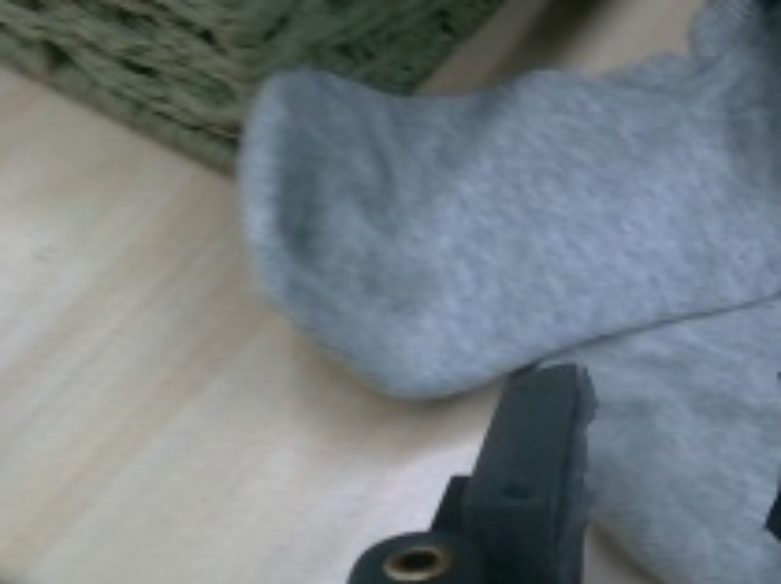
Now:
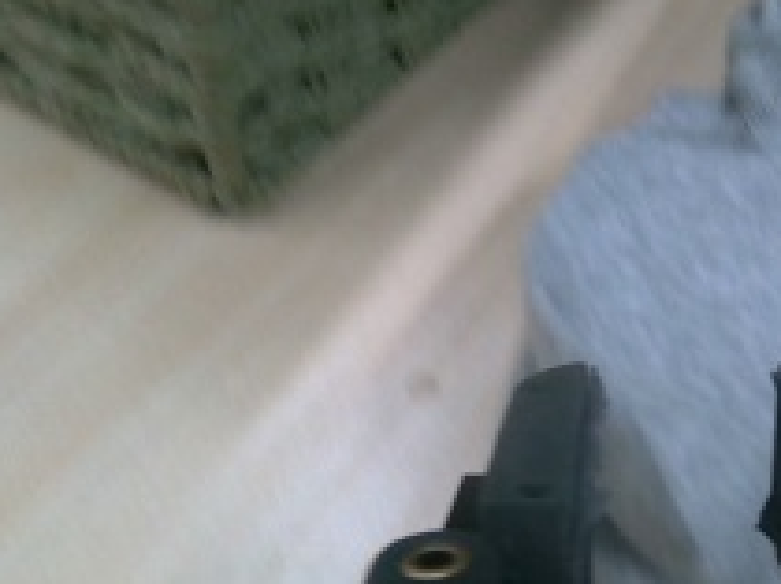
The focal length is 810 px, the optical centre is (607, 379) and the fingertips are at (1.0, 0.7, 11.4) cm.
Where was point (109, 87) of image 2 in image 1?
[162, 78]
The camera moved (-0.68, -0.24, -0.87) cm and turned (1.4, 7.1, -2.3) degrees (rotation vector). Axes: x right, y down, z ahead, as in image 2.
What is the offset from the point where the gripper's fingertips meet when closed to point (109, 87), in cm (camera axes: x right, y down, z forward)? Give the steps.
Match in image 1: (162, 78)
Lens distortion: small
Without the rotation = (162, 78) rotated by (-1.4, -7.1, 2.3) degrees = (40, 56)
Parallax in x = 40 - 109 = -69 px
Pixels from centre = 40 - 607 = -567 px
Depth = (focal length * move right - pixels from centre * move ahead) / parallax = (810 * (-0.68) - (-567) * (-0.87)) / (-69) = (-550.8 - 493.29) / (-69) = -1044.09 / (-69) = 15.1 cm
Right of the camera = (x - centre x) * depth / focal length = (109 - 607) * 15.1 / 810 = -9.3 cm
Down from the camera = (y - centre y) * depth / focal length = (87 - 379) * 15.1 / 810 = -5.4 cm
Offset = (right, down, depth) - fingertips = (-9.3, -5.4, 15.1) - (1.0, 0.7, 11.4) = (-10.3, -6.1, 3.7) cm
Is that point where the fingertips would close? no
